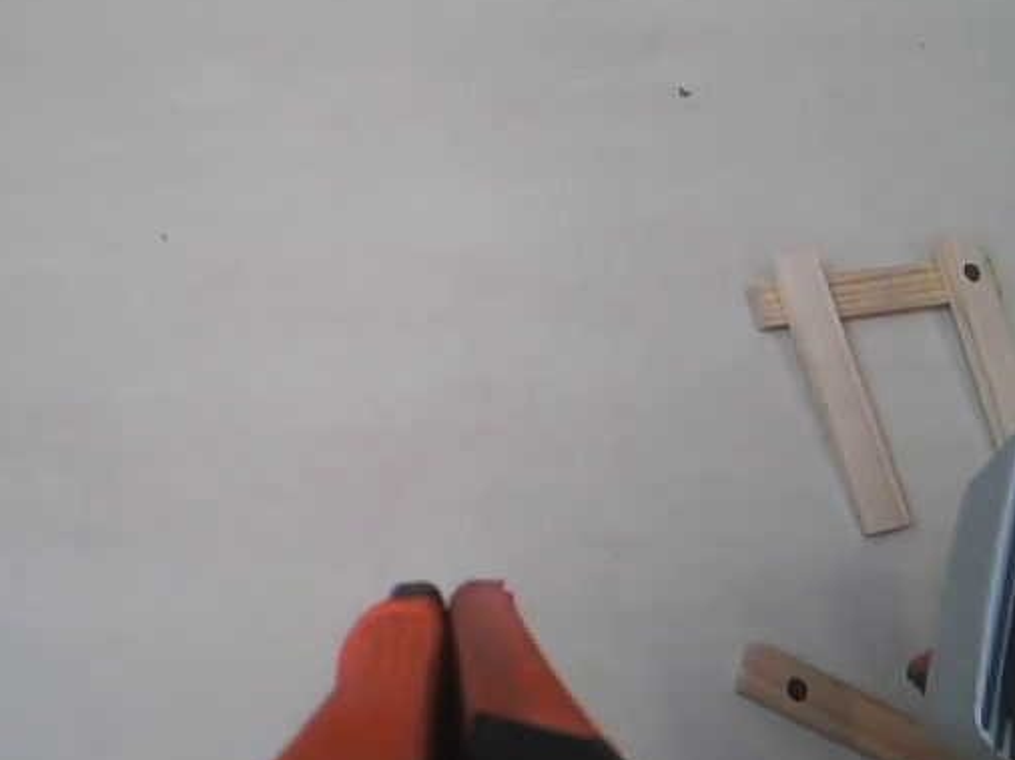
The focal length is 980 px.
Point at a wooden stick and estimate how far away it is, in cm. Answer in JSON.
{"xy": [829, 363], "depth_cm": 37.9}
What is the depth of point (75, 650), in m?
0.296
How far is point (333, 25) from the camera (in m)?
0.396
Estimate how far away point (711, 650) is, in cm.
33.8
